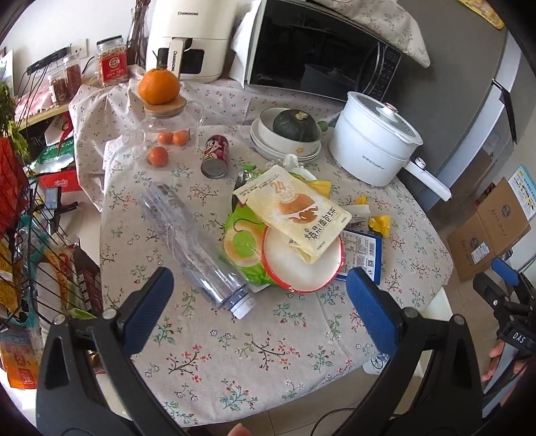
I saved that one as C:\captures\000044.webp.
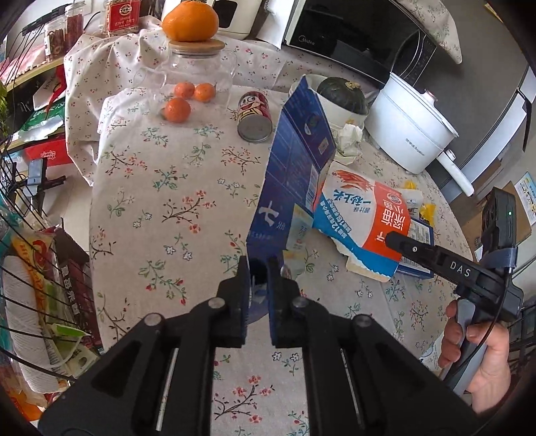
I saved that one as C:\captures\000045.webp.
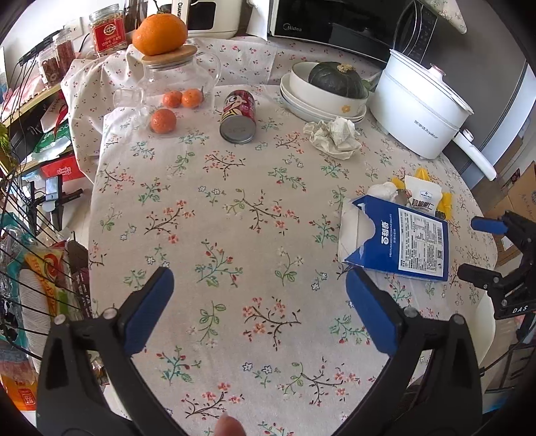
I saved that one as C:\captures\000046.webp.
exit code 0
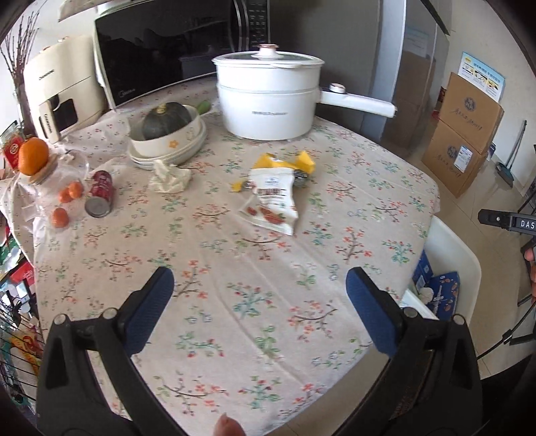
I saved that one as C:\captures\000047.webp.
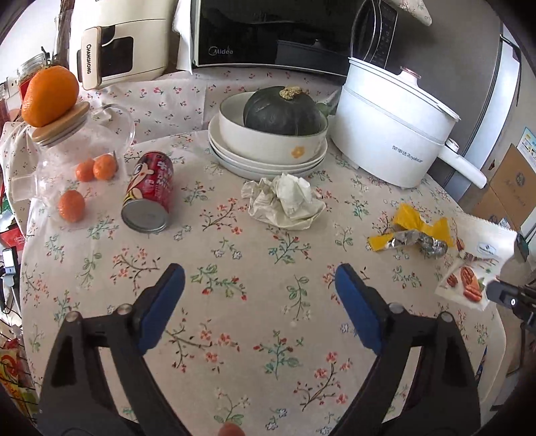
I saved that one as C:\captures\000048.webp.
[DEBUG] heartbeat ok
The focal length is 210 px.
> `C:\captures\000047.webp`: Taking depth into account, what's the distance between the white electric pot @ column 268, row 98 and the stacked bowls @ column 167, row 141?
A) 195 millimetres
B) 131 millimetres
A
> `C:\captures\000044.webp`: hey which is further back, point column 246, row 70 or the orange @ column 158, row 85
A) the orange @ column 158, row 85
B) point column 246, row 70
B
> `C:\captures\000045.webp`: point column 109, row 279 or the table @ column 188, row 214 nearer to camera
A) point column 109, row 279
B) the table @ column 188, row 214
A
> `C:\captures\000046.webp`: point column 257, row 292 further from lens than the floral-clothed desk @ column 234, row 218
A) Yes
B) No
B
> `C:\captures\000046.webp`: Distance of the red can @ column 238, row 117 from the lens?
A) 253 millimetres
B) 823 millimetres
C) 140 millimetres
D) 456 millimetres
A
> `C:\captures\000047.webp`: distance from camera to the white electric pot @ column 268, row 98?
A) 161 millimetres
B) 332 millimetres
B
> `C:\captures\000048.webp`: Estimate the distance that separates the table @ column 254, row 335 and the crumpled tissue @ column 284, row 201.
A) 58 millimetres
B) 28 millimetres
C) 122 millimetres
C
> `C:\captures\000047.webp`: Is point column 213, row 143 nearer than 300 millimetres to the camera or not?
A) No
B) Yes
A
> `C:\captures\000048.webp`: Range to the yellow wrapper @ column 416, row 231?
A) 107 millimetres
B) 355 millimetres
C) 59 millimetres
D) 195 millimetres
D
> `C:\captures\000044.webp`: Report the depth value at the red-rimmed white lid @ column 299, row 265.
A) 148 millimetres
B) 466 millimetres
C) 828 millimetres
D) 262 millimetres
D
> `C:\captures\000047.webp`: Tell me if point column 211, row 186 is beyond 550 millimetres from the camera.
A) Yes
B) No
B
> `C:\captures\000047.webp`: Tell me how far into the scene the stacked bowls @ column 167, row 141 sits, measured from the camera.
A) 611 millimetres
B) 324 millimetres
B
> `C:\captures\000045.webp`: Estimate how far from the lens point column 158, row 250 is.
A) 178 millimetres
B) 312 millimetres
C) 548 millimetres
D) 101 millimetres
A
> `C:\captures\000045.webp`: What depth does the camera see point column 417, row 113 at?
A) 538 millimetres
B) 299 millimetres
B
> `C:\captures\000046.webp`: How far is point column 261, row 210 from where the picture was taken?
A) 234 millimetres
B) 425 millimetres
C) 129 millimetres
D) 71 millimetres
A
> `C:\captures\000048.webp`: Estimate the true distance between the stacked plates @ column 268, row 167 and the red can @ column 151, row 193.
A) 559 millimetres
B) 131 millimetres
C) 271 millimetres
B
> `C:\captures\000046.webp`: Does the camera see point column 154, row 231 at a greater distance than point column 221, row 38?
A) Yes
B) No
B
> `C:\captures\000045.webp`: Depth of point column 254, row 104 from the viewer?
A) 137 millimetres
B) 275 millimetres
B
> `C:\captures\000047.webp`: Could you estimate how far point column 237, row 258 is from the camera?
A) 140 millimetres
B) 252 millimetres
B
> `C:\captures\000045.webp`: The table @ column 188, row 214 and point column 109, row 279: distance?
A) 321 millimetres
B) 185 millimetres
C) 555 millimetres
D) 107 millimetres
D
